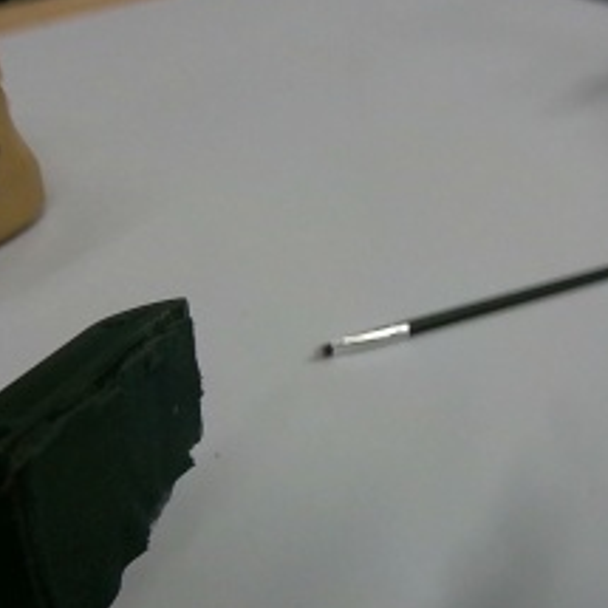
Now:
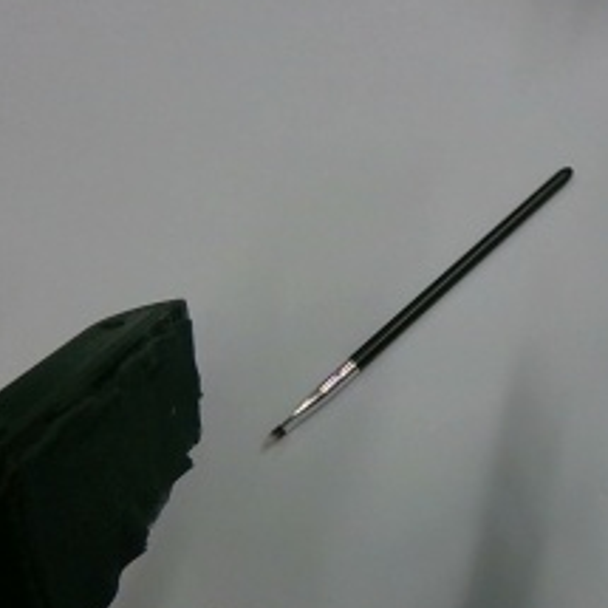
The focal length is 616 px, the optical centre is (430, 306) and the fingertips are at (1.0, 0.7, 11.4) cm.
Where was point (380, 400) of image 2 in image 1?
[421, 364]
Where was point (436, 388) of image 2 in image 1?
[470, 370]
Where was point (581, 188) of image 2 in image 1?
out of view
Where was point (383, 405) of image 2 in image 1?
[423, 368]
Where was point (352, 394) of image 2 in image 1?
[399, 350]
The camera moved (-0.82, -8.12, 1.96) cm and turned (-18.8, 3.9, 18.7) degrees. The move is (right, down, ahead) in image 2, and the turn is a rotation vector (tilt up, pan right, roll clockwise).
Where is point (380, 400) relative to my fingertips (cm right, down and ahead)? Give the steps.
In image 1: (421, 364)
Lens distortion: small
Corrected for the turn = (421, 364) rotated by (18.8, -3.9, -18.7) degrees = (365, 169)
Parallax in y = 169 - 400 = -231 px
Pixels from centre = 169 - 306 = -137 px
Depth = (focal length · move down - pixels from centre · move ahead) / parallax = (616 · (-8.12) - (-137) · 1.96) / (-231) = (-5001.92 - (-268.52)) / (-231) = -4733.4 / (-231) = 20.5 cm
Right of the camera = (x - centre x) · depth / focal length = (380 - 430) · 20.5 / 616 = -1.7 cm
Down from the camera = (y - centre y) · depth / focal length = (400 - 306) · 20.5 / 616 = 3.1 cm
From the fingertips = (right, down, depth) - fingertips = (-1.7, 3.1, 20.5) - (1.0, 0.7, 11.4) = (-2.7, 2.4, 9.1) cm
Would the fingertips close on that exact spot? no
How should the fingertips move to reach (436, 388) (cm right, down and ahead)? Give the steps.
In image 1: (470, 370)
Lens distortion: small
Corrected for the turn = (470, 370) rotated by (18.8, -3.9, -18.7) degrees = (414, 159)
Parallax in y = 159 - 388 = -229 px
Pixels from centre = 159 - 306 = -147 px
Depth = (focal length · move down - pixels from centre · move ahead) / parallax = (616 · (-8.12) - (-147) · 1.96) / (-229) = (-5001.92 - (-288.12)) / (-229) = -4713.8 / (-229) = 20.6 cm
Right of the camera = (x - centre x) · depth / focal length = (436 - 430) · 20.6 / 616 = 0.2 cm
Down from the camera = (y - centre y) · depth / focal length = (388 - 306) · 20.6 / 616 = 2.7 cm
From the fingertips = (right, down, depth) - fingertips = (0.2, 2.7, 20.6) - (1.0, 0.7, 11.4) = (-0.8, 2.0, 9.2) cm
Would the fingertips close on that exact spot? no
